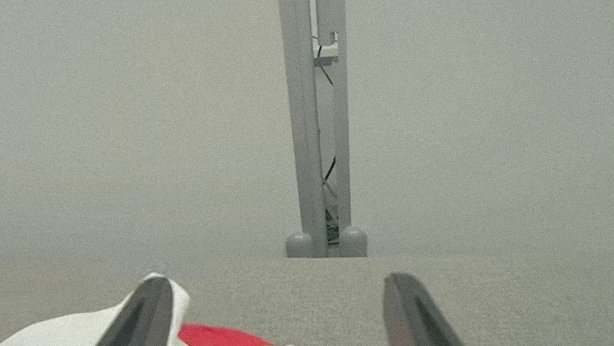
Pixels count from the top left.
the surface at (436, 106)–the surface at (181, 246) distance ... 16.0 inches
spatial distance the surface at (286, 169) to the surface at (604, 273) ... 16.4 inches
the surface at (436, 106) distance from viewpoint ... 26.7 inches
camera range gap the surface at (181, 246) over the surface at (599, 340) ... 17.7 inches
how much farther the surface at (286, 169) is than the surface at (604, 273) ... 12.6 inches
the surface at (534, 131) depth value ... 26.7 inches
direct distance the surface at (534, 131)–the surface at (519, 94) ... 2.1 inches
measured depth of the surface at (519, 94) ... 26.1 inches
